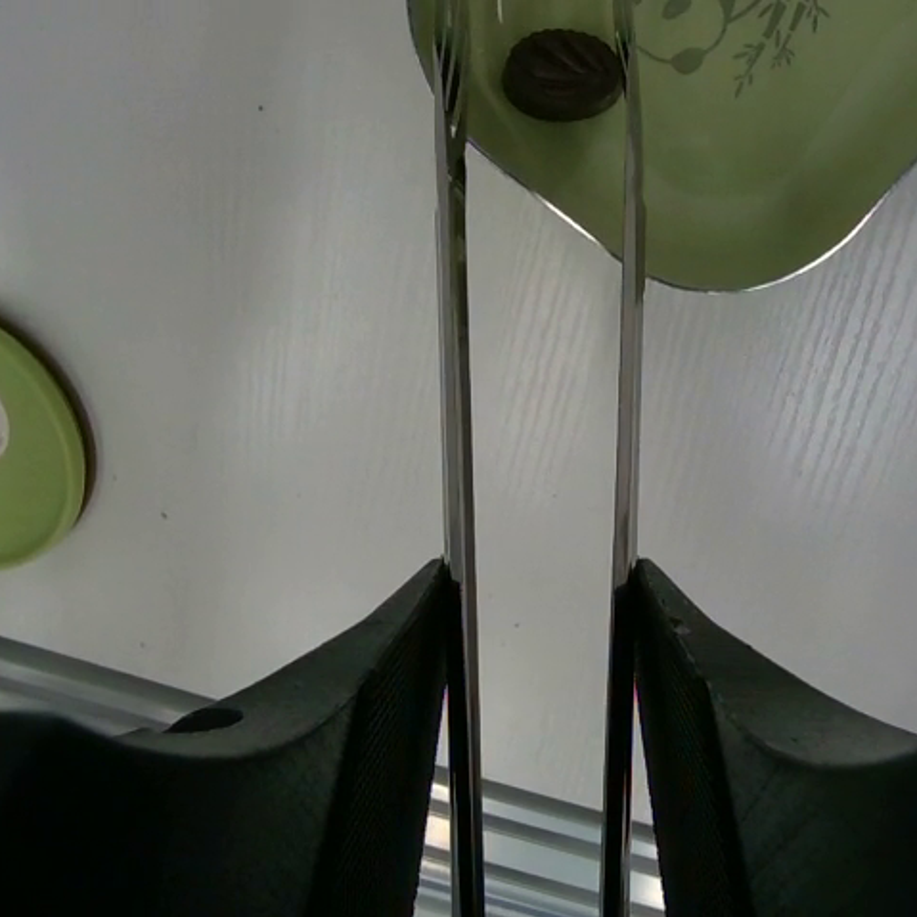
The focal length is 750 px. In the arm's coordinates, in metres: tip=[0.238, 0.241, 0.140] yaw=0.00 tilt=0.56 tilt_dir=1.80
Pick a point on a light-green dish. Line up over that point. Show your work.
Light-green dish: pixel (10, 506)
Where the gripper would land: (593, 409)
Error right in the picture ≈ -0.242 m
Error up in the picture ≈ -0.051 m
Picture right, in the arm's axes = (cos(yaw), sin(yaw)) = (cos(0.00), sin(0.00)) = (1.000, 0.000)
Picture up, in the arm's axes = (-sin(yaw), cos(yaw)) = (0.000, 1.000)
Move = error right * picture right + error up * picture up = -0.242 * (1.000, 0.000) + (-0.051) * (0.000, 1.000) = (-0.242, -0.051) m
New position = tip + move = (0.238, 0.241) + (-0.242, -0.051) = (-0.004, 0.190) m
Distance to move = sqrt((-0.242)^2 + (-0.051)^2) = 0.247 m
Lined up already (within 0.02 m)? 0.247 >= 0.02, so no
